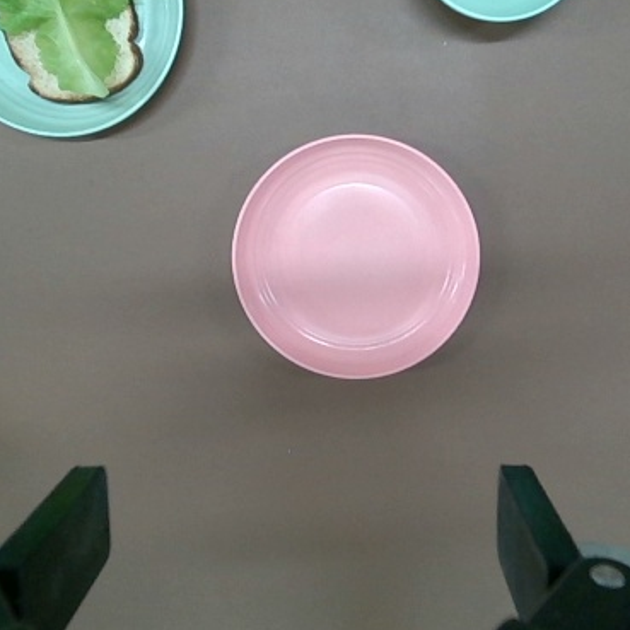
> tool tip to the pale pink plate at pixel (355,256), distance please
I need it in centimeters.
39.0 centimeters
